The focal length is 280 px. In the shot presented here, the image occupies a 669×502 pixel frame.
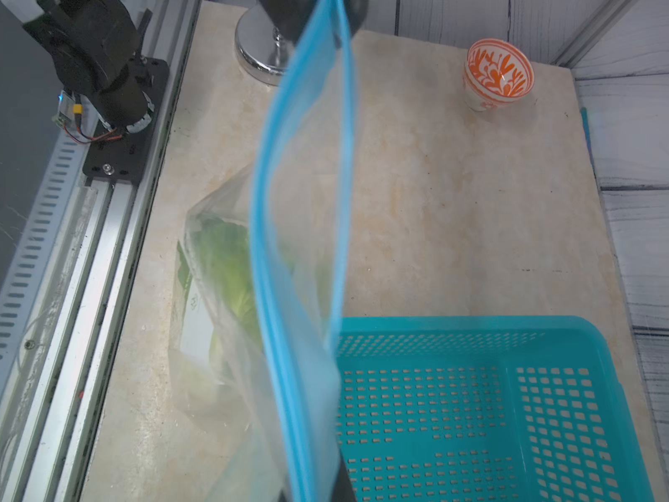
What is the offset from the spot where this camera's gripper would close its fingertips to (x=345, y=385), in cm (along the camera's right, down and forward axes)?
(1.6, 9.3, 23.4)

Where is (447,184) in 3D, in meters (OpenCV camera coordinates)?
(0.175, -0.095, 0.457)

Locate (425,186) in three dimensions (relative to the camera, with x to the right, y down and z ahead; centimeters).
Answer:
(13.9, -9.1, 44.9)

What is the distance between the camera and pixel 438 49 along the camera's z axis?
0.55 meters

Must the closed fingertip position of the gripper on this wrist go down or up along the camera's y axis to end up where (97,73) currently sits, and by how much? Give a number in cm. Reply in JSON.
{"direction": "up", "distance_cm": 23.1}

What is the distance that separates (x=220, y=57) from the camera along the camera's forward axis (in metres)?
0.46

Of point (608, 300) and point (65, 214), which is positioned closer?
point (65, 214)

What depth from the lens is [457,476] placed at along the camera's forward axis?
31.6 centimetres

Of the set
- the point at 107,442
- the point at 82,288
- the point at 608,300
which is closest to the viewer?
the point at 107,442

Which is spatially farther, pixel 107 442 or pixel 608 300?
pixel 608 300

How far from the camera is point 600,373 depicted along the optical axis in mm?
279

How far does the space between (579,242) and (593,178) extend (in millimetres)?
125

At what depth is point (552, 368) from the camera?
0.31 m

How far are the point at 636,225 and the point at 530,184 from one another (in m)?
0.15

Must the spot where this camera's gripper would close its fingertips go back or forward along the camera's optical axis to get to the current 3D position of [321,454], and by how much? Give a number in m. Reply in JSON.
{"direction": "back", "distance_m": 0.021}

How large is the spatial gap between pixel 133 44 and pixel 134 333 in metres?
0.31

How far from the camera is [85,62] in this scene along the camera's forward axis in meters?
0.28

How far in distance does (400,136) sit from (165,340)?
43.9 cm

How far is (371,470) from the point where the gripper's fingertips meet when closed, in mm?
278

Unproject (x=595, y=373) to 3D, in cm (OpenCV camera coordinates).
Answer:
(25.1, 11.1, 28.2)

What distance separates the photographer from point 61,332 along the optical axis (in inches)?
11.93

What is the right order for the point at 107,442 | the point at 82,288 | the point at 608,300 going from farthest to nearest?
the point at 608,300 > the point at 82,288 > the point at 107,442

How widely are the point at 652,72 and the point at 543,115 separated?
5.02 inches

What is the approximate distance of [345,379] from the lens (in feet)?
1.08

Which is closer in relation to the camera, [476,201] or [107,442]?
[107,442]

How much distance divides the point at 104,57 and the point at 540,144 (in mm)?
634

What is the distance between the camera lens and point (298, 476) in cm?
6.5
